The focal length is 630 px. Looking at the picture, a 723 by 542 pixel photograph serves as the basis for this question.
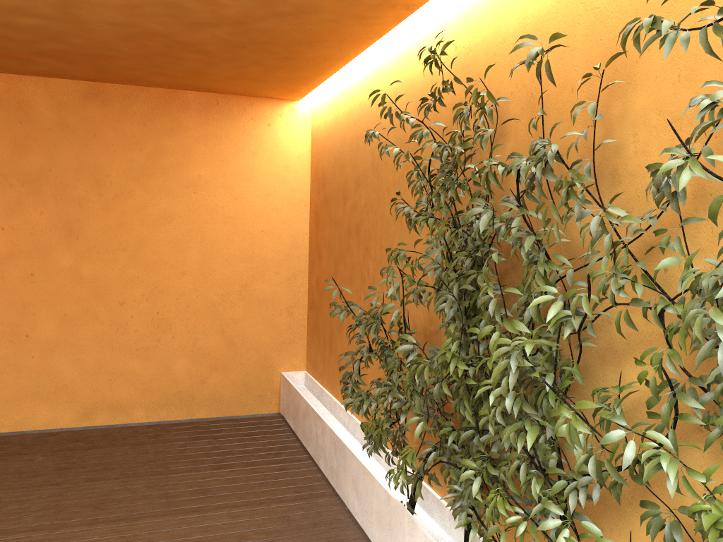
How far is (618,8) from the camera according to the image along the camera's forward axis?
6.89ft

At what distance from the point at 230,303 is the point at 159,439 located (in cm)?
135

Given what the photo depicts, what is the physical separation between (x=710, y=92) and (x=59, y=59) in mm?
4433

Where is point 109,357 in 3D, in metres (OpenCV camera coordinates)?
(-2.23, 0.77, 5.56)

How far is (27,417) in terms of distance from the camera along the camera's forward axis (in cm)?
538

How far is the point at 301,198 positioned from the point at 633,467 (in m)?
4.59

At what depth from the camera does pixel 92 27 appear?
3819 mm

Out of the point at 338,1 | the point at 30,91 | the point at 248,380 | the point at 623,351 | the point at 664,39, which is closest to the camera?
the point at 664,39

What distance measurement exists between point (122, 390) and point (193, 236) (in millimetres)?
1521

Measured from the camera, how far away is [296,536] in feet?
12.1

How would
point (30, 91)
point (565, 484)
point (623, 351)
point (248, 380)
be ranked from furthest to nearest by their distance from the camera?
point (248, 380) > point (30, 91) > point (623, 351) > point (565, 484)

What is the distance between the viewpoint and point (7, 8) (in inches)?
139

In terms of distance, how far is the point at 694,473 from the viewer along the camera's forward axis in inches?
59.0

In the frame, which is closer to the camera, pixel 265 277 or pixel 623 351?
pixel 623 351

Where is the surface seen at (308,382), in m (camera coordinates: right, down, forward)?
(-0.51, 1.07, 6.00)

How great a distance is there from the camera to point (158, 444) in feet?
16.7

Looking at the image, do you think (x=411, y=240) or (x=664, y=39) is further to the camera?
(x=411, y=240)

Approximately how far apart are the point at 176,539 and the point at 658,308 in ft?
9.97

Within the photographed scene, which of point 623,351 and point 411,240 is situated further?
point 411,240

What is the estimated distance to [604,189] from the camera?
2166 millimetres

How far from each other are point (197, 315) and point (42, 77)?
2.40 metres

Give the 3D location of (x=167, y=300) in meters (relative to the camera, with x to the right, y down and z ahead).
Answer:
(-1.76, 0.27, 5.68)

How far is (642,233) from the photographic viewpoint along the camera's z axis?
184cm
